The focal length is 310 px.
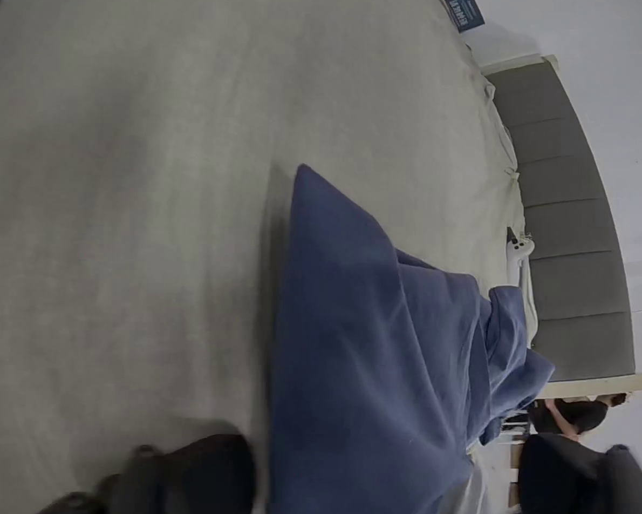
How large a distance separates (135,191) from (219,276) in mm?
37

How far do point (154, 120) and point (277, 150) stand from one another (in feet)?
0.173

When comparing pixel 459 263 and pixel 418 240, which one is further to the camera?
pixel 459 263

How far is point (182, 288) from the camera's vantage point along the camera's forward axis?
84mm

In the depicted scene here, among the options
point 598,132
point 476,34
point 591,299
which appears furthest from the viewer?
point 598,132

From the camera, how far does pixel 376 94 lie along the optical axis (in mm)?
203

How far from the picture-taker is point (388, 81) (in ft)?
0.735

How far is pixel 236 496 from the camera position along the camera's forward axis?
7.1 cm

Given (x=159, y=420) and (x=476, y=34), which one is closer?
(x=159, y=420)

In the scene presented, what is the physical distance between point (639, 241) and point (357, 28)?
396.4cm

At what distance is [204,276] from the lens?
9.1 centimetres

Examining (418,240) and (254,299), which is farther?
(418,240)

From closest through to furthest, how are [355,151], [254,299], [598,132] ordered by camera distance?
[254,299] < [355,151] < [598,132]

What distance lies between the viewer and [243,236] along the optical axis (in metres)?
0.105

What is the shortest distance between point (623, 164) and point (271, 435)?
2342mm

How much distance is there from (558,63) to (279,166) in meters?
1.443

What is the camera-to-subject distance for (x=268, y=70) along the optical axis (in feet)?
0.402

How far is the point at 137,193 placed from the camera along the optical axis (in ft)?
0.254

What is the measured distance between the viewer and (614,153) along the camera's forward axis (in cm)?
118.7

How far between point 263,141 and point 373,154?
0.294 ft

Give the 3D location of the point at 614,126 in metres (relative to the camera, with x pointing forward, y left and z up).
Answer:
(1.017, -1.485, 0.794)

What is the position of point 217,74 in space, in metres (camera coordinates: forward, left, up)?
(0.102, 0.042, 0.069)

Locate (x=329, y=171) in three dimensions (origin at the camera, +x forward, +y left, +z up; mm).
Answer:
(148, -3, 42)
